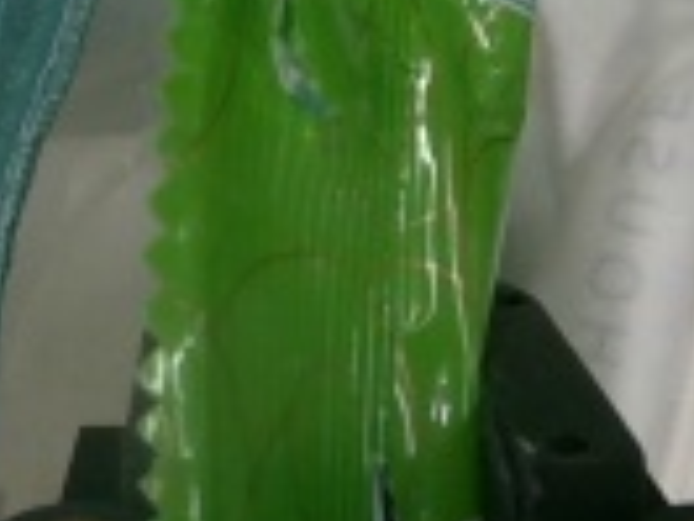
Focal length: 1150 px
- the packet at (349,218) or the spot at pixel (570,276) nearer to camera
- The packet at (349,218).
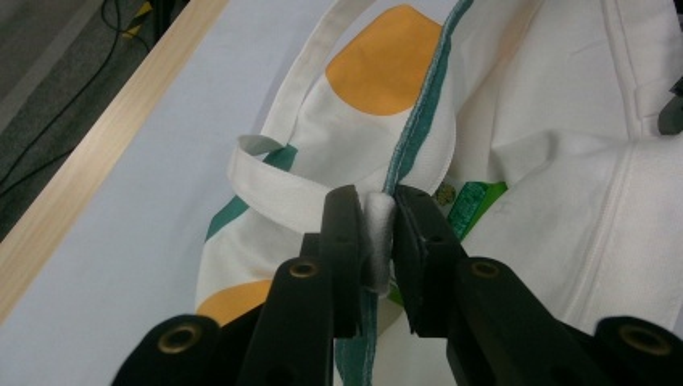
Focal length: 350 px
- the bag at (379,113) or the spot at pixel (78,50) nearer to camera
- The bag at (379,113).
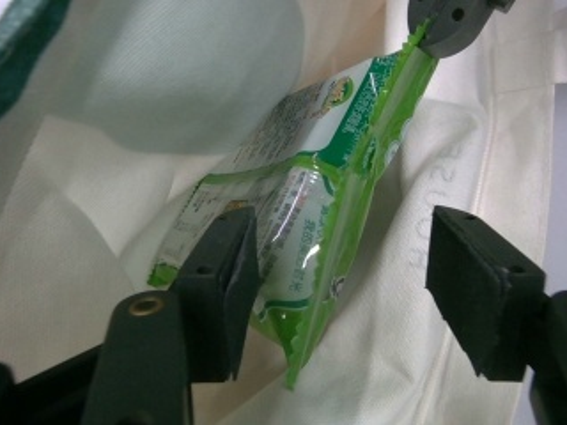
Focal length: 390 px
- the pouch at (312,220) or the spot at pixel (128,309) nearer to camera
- The spot at pixel (128,309).
